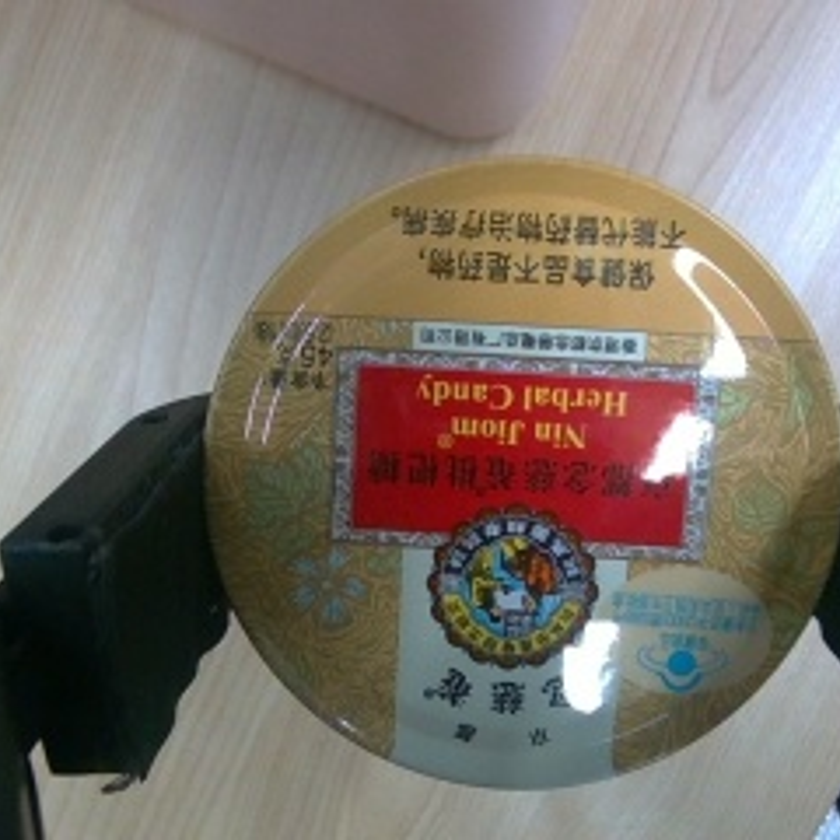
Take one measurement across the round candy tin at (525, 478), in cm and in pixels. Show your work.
Physical size: about 6.9 cm
Endpoints: (525, 159), (525, 785)
Size in the image = 785 - 159 = 626 px
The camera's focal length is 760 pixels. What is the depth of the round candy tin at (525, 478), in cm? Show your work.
Distance from the camera = focal length * physical size / size in the image = 760 * 6.9 / 626 = 8.4 cm
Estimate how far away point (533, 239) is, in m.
0.079
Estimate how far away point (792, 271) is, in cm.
21.5
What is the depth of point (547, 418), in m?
0.080
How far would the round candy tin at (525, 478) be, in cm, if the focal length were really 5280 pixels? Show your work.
Distance from the camera = focal length * physical size / size in the image = 5280 * 6.9 / 626 = 58.2 cm
